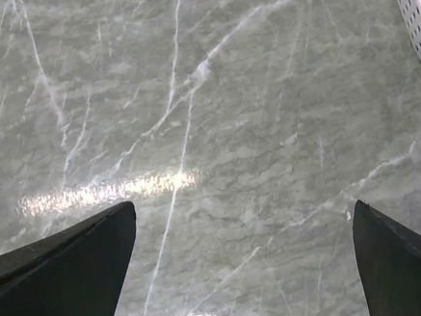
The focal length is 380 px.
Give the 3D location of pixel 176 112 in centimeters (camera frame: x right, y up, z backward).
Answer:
(-3.0, 4.2, -35.4)

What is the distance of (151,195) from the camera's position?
35.1 centimetres

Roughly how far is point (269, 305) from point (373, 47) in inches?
9.76

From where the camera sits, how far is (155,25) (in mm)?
367

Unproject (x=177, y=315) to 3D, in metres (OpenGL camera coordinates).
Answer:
(-0.028, -0.139, -0.336)

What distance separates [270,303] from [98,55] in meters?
0.277

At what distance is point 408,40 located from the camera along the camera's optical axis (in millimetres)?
324

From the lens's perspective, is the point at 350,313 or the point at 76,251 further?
the point at 350,313

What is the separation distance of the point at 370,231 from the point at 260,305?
22.9cm

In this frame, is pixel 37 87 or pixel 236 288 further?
pixel 37 87

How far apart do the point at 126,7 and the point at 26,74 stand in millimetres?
115

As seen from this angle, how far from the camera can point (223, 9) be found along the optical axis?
1.171ft

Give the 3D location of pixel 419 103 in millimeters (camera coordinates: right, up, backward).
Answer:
(185, 49, -317)

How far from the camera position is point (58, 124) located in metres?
0.373

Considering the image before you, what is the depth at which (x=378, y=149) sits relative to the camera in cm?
32.0

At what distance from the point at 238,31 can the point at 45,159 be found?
0.215m

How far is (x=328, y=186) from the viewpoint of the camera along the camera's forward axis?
0.324 m

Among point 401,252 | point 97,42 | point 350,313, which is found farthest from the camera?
point 97,42

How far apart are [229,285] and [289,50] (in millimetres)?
217

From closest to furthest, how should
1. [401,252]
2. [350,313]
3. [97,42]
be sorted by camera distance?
1. [401,252]
2. [350,313]
3. [97,42]

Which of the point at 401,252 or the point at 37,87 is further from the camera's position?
the point at 37,87

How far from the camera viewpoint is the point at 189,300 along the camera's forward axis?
1.100 feet

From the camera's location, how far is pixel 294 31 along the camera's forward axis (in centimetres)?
34.3
